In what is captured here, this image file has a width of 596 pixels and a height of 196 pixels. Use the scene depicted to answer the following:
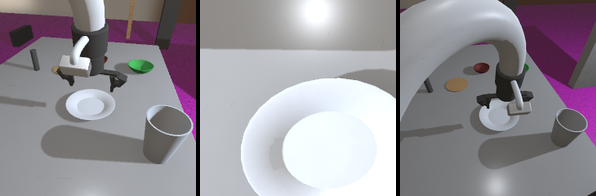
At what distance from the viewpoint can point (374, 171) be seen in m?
0.237

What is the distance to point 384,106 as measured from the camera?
0.659ft

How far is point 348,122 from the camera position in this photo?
0.219 m

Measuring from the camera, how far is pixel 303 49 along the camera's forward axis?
200mm

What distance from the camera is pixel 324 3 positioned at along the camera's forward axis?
187 millimetres

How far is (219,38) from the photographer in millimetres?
200

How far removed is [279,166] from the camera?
23.9cm
